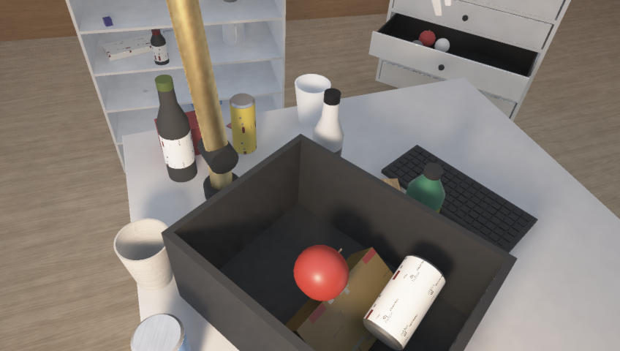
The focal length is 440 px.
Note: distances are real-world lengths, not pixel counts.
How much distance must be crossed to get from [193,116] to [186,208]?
0.213 metres

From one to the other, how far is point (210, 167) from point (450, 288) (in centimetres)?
46.2

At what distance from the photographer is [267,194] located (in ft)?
2.519

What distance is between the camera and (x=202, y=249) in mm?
692

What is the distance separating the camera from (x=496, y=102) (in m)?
2.221

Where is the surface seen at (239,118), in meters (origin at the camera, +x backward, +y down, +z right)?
(-0.909, -0.118, -0.147)

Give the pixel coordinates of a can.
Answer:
[404, 301]

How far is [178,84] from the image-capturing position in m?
1.801

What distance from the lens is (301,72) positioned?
2.531 metres

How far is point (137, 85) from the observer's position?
1.778 m

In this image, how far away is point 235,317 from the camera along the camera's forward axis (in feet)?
1.939

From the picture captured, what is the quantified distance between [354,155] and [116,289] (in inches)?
39.40

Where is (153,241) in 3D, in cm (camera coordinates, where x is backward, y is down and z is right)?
(-73.5, 11.2, -26.3)

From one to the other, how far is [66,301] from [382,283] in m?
1.225

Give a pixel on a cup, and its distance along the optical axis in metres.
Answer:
(311, 101), 1.008 metres

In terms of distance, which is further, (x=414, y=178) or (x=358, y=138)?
(x=358, y=138)

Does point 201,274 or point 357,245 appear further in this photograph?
point 357,245

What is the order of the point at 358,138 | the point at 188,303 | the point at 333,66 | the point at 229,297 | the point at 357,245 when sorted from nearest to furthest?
the point at 229,297, the point at 188,303, the point at 357,245, the point at 358,138, the point at 333,66

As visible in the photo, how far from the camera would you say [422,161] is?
3.209 feet
